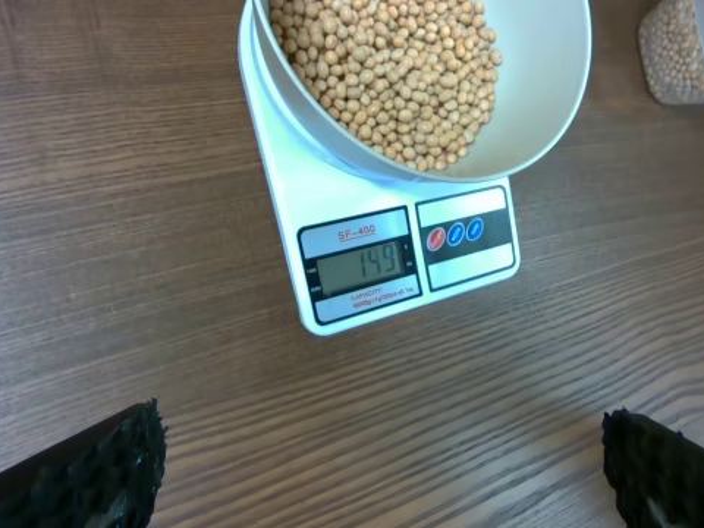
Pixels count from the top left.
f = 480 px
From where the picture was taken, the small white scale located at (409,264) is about two hundred eighty-two millimetres away.
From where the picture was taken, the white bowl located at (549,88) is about two hundred thirty-eight millimetres away.
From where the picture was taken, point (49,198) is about two hundred forty-four millimetres away.
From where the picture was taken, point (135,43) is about two hundred sixty millimetres away.
